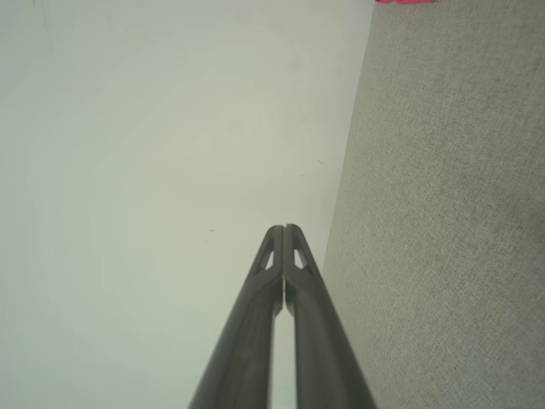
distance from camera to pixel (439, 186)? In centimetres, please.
The depth is 18.9 centimetres.
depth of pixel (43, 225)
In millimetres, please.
The camera is 561 millimetres from pixel (43, 225).
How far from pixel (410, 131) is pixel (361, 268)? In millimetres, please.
~158 millimetres
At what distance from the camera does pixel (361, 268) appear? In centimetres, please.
Around 31.2 centimetres.
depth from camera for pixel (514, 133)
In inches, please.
5.3 inches.
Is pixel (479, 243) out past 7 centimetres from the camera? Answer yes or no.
yes
